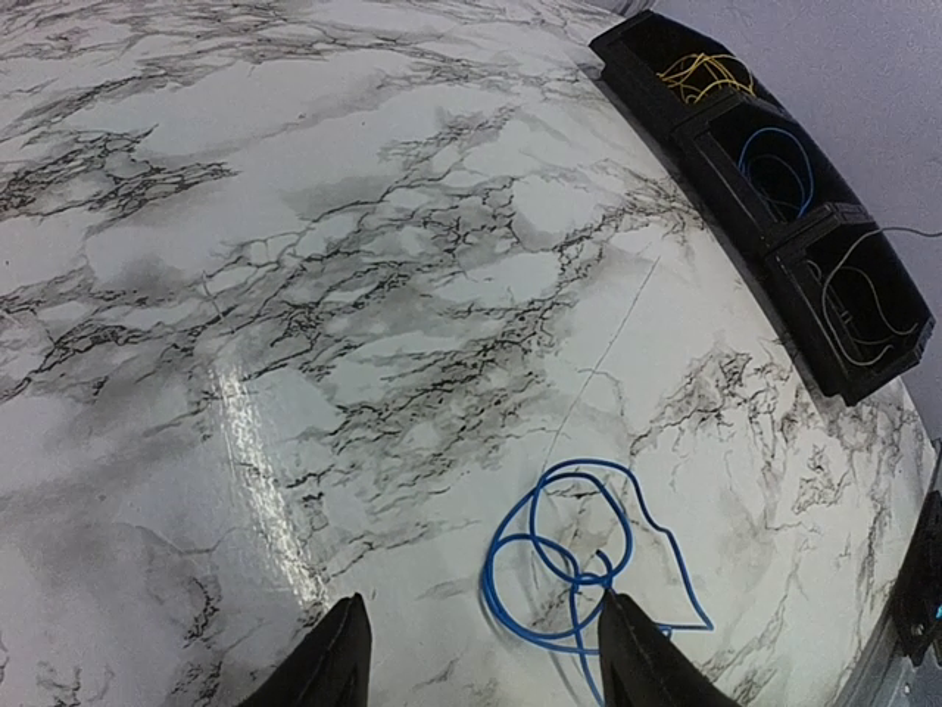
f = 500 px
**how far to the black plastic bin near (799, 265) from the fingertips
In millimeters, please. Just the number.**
322

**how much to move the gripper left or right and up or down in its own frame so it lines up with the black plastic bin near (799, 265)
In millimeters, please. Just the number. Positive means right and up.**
(221, 27)

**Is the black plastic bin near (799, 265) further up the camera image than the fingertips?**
yes

